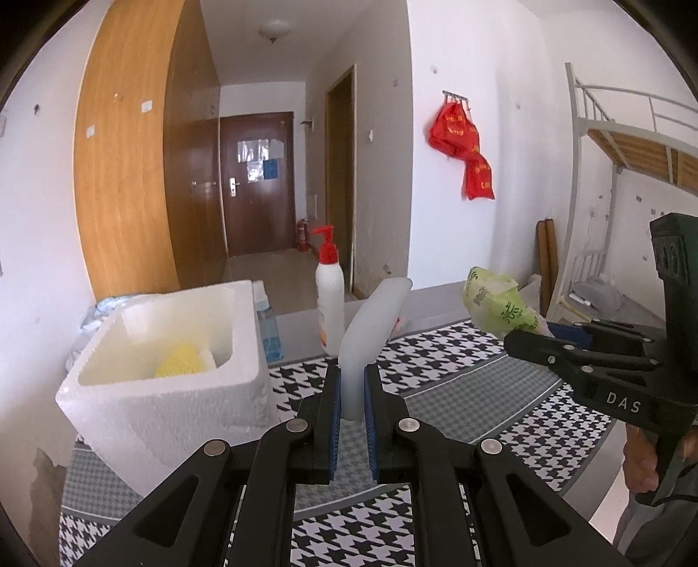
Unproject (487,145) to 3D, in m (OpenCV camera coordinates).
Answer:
(0.893, -1.032, 1.361)

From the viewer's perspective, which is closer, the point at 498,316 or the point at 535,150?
the point at 498,316

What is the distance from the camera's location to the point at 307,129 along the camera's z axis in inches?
120.93

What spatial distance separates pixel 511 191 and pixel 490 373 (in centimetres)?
179.9

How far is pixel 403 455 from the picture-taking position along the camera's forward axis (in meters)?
0.07

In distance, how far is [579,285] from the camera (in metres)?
1.22

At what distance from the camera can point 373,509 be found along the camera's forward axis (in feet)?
0.66

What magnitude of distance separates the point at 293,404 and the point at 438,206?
1.43 meters

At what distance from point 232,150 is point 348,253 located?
2.20 metres

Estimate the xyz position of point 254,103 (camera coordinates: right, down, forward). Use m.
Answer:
(-1.322, -2.753, 2.768)

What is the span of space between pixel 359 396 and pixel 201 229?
7.313 ft

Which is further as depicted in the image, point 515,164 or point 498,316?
point 515,164

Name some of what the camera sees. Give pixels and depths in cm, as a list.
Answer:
- yellow sponge (179,365): 24.1 cm
- pale foam strip (371,323): 14.3 cm
- foam box (175,393): 12.9 cm

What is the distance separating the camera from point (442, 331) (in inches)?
19.23

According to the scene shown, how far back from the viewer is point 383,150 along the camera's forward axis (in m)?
1.51

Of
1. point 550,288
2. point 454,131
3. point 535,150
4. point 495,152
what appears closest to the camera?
point 454,131

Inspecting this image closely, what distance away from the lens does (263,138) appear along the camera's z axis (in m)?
3.05

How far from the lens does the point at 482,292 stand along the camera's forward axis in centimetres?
15.7
